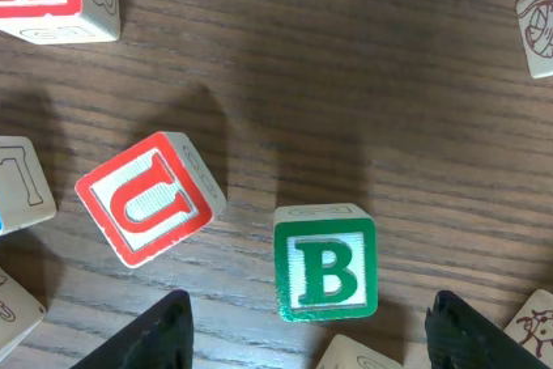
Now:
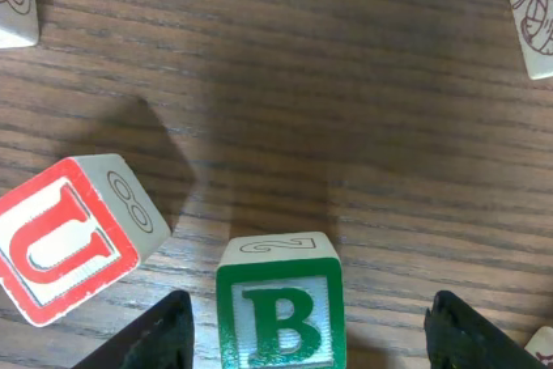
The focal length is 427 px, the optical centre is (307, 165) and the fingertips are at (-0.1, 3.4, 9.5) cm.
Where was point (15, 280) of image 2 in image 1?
[113, 229]
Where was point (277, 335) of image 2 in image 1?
[322, 280]
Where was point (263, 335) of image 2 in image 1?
[311, 280]
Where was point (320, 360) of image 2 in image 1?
[356, 302]
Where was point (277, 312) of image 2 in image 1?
[322, 261]
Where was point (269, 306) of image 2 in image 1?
[317, 257]
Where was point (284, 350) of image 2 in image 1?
[327, 292]
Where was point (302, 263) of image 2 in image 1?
[344, 222]
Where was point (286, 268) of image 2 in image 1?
[331, 225]
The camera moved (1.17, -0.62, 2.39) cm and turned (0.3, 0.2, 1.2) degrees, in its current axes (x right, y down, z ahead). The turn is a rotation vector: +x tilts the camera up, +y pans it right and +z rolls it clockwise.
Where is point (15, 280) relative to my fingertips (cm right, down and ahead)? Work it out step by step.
Same point in image 1: (113, 229)
Lens distortion: small
Corrected for the turn = (113, 229) rotated by (-0.3, -0.2, -1.2) degrees = (112, 235)
Parallax in x = 112 - 15 = 97 px
Pixels from centre = 112 - 307 = -195 px
Depth = (focal length · move right - pixels from centre · move ahead) / parallax = (427 · 1.17 - (-195) · 2.39) / 97 = (499.59 - (-466.05)) / 97 = 965.64 / 97 = 10.0 cm
Right of the camera = (x - centre x) · depth / focal length = (15 - 307) · 10.0 / 427 = -6.8 cm
Down from the camera = (y - centre y) · depth / focal length = (280 - 165) · 10.0 / 427 = 2.7 cm
Offset = (right, down, depth) - fingertips = (-6.8, 2.7, 10.0) - (-0.1, 3.4, 9.5) = (-6.7, -0.7, 0.5) cm
Between the fingers? no
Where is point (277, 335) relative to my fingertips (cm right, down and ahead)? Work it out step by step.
Same point in image 1: (322, 280)
Lens distortion: small
Corrected for the turn = (322, 280) rotated by (-0.3, -0.2, -1.2) degrees = (323, 282)
Parallax in y = 282 - 335 = -53 px
Pixels from centre = 282 - 165 = 117 px
Depth = (focal length · move down - pixels from centre · move ahead) / parallax = (427 · (-0.62) - 117 · 2.39) / (-53) = (-264.74 - 279.63) / (-53) = -544.37 / (-53) = 10.3 cm
Right of the camera = (x - centre x) · depth / focal length = (277 - 307) · 10.3 / 427 = -0.7 cm
Down from the camera = (y - centre y) · depth / focal length = (335 - 165) · 10.3 / 427 = 4.1 cm
Offset = (right, down, depth) - fingertips = (-0.7, 4.1, 10.3) - (-0.1, 3.4, 9.5) = (-0.6, 0.7, 0.8) cm
Between the fingers? maybe
